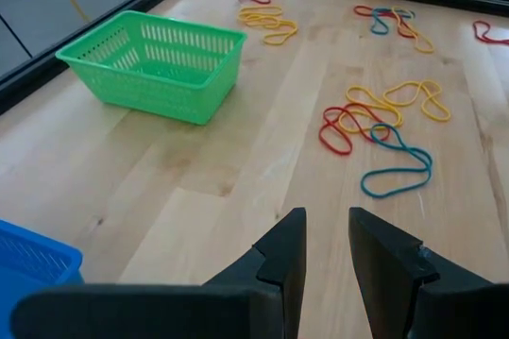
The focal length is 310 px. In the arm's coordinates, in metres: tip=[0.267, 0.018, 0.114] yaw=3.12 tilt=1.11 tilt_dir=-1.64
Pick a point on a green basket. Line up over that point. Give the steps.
Green basket: pixel (155, 62)
Where the gripper would land: (298, 331)
Gap right in the picture: about -0.179 m
Gap up in the picture: about 0.295 m
Picture right, in the arm's axes = (cos(yaw), sin(yaw)) = (cos(3.12), sin(3.12)) = (-1.000, 0.022)
Picture up, in the arm's axes = (-sin(yaw), cos(yaw)) = (-0.022, -1.000)
Move = gap right * picture right + gap up * picture up = -0.179 * (-1.000, 0.022) + 0.295 * (-0.022, -1.000) = (0.173, -0.299) m
Goal = tip + move = (0.267, 0.018) + (0.173, -0.299) = (0.440, -0.281) m
Distance to move = sqrt(0.173^2 + (-0.299)^2) = 0.345 m
Lined up to begin with (within 0.02 m)? 0.345 >= 0.02, so no
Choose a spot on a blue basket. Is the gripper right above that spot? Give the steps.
Blue basket: pixel (37, 262)
Where the gripper would land: (298, 331)
Gap right in the picture: about -0.161 m
Gap up in the picture: about 0.025 m
Picture right, in the arm's axes = (cos(yaw), sin(yaw)) = (cos(3.12), sin(3.12)) = (-1.000, 0.022)
Picture up, in the arm's axes = (-sin(yaw), cos(yaw)) = (-0.022, -1.000)
Move = gap right * picture right + gap up * picture up = -0.161 * (-1.000, 0.022) + 0.025 * (-0.022, -1.000) = (0.160, -0.029) m
Goal = tip + move = (0.267, 0.018) + (0.160, -0.029) = (0.427, -0.011) m
Distance to move = sqrt(0.160^2 + (-0.029)^2) = 0.163 m
Lined up (within 0.02 m)? 0.163 >= 0.02, so no
